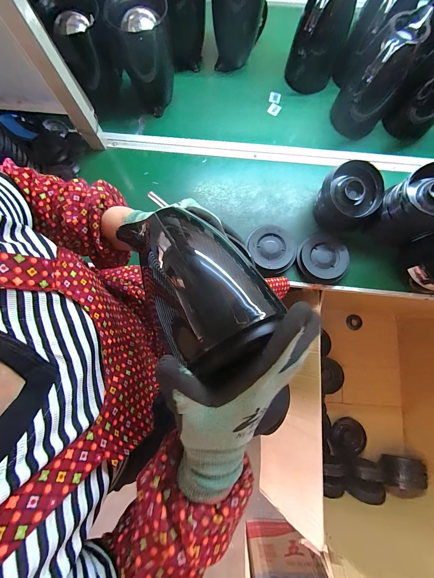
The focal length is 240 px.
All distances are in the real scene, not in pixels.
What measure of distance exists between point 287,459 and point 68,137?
102.8 centimetres

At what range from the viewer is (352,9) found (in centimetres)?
54.1

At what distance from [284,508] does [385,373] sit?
0.60 metres

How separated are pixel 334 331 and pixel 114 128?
1035mm

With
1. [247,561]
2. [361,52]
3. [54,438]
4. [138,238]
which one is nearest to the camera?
[54,438]

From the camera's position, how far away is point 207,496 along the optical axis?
0.21 meters

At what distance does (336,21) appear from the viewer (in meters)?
0.57

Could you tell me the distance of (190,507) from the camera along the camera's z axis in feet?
0.67

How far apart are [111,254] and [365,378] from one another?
1.00 metres

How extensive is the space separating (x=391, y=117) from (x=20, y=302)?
85.4 cm

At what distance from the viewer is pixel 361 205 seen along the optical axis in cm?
51.8

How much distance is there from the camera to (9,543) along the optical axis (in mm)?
164

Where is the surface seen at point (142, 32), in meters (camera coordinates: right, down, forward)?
(-0.156, -0.534, 0.489)

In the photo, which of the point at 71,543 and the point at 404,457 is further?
the point at 404,457

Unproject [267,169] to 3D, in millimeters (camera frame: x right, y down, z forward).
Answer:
(136, -320, 629)

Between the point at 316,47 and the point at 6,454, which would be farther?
the point at 316,47

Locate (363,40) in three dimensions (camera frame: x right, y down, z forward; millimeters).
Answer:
(341, -581, 549)

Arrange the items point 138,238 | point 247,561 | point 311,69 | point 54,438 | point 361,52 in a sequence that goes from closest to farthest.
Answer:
point 54,438
point 138,238
point 361,52
point 311,69
point 247,561

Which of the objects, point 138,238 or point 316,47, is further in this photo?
point 316,47

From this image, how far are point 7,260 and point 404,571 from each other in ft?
3.27

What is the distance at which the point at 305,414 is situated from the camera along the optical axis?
577 millimetres

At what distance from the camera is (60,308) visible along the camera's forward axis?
0.850ft

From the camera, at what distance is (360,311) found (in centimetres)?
91.8
